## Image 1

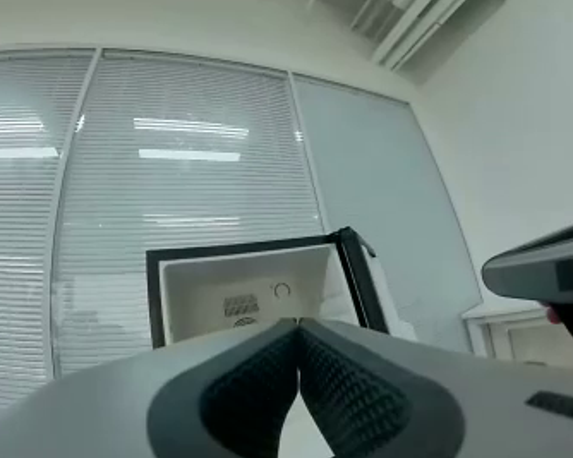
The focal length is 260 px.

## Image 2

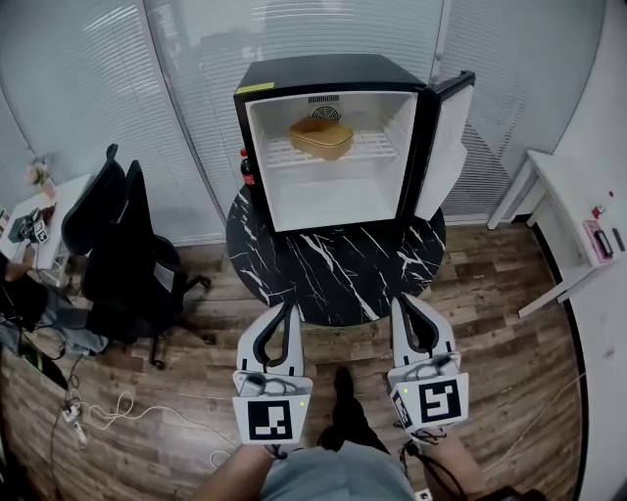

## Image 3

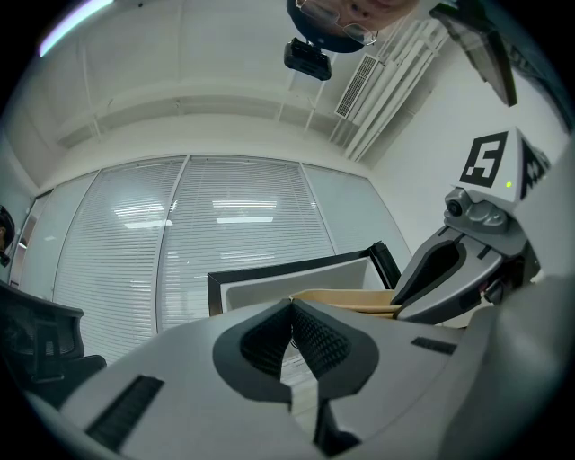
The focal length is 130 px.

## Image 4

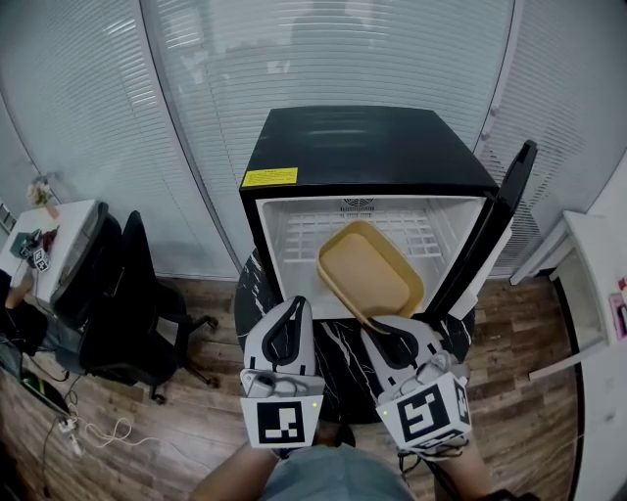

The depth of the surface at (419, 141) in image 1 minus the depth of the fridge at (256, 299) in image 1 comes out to one hundred one centimetres.
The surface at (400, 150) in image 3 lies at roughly one hundred thirty-eight centimetres from the camera.
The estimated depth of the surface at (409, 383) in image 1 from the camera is six centimetres.
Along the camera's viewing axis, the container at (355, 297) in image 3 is twenty centimetres out.
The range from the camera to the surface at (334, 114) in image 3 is one hundred sixty-six centimetres.
